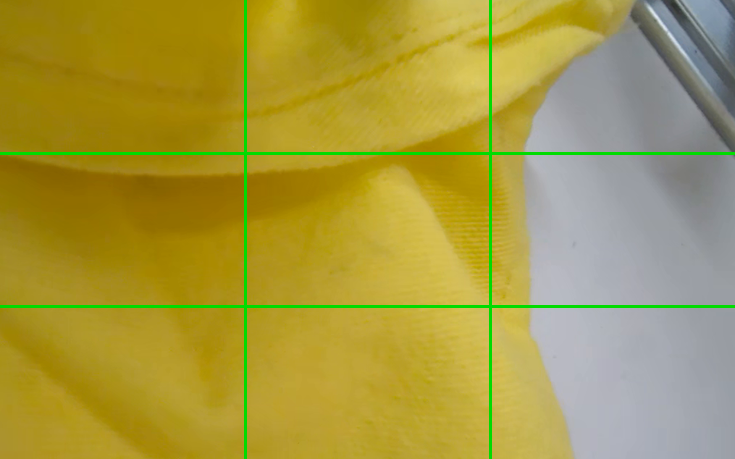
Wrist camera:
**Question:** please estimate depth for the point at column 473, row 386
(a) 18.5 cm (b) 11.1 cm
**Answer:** (b) 11.1 cm

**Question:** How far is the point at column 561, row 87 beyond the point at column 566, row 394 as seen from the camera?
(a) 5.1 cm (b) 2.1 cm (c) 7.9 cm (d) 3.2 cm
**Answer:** (d) 3.2 cm

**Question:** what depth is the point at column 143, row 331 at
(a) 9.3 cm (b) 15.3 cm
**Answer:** (a) 9.3 cm

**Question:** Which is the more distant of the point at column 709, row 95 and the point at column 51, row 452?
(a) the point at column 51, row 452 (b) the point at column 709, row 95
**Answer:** (b) the point at column 709, row 95

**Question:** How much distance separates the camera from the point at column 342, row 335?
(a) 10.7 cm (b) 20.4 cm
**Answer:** (a) 10.7 cm

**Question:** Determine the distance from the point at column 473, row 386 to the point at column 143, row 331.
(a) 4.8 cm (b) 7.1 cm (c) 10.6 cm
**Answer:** (b) 7.1 cm

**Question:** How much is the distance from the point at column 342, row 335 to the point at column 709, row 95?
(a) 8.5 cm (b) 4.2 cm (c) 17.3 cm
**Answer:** (c) 17.3 cm

